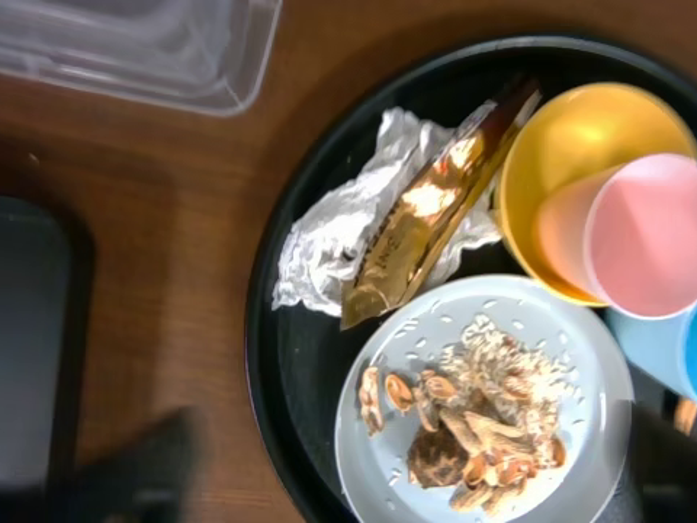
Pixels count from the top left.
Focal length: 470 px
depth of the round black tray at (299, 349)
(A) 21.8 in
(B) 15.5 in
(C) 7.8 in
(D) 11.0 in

(D) 11.0 in

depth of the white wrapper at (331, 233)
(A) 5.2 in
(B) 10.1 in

(B) 10.1 in

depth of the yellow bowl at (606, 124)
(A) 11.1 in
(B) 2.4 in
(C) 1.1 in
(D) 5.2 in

(A) 11.1 in

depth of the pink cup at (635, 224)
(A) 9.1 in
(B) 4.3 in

(A) 9.1 in

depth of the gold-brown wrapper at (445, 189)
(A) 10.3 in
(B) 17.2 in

(A) 10.3 in

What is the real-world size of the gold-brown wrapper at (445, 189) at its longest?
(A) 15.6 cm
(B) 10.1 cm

(A) 15.6 cm

